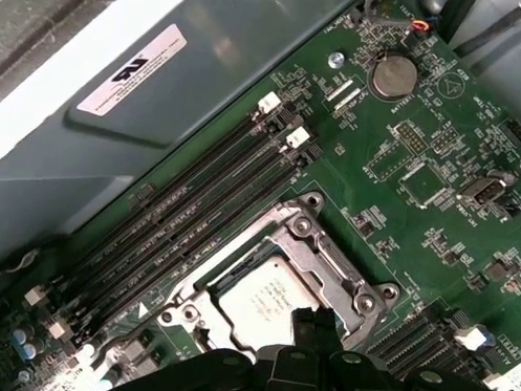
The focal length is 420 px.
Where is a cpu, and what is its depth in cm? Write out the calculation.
Pixel: (264, 298)
Edges: (235, 336), (301, 282)
Size in the image = sqrt((301 - 235)^2 + (336 - 282)^2) = 85 px
Actual size ≈ 4.1 cm
Distance from the camera = focal length * actual size / size in the image = 420 * 4.1 / 85 = 20.3 cm
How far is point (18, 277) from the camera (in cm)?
21.4
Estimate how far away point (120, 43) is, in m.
0.060
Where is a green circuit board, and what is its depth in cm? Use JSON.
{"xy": [440, 217], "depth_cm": 19.0}
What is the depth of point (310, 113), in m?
0.199
